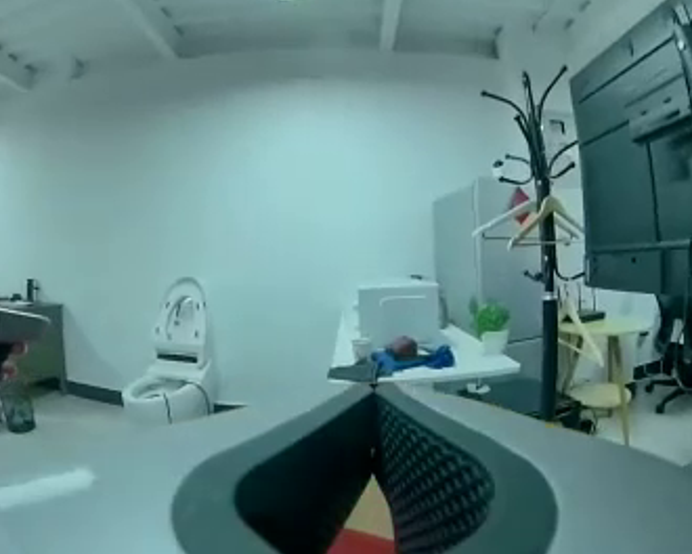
Input: the depth at the point at (145, 192)?
Output: 2.0 m
Input: Roughly how far is the point at (407, 45) from the point at (275, 152) in the actual scene?
Output: 1.3 m
Input: Which lies at the greater depth: the point at (407, 45) or the point at (456, 349)?
Output: the point at (407, 45)
Input: Pick the nearer of the point at (275, 152) and the point at (586, 265).
Output: the point at (586, 265)
Input: Let me know whether the point at (208, 368) is farther from the camera than 1 m.
Output: yes
Input: Tell me the distance between the camera and the point at (244, 257).
Output: 2.0 m
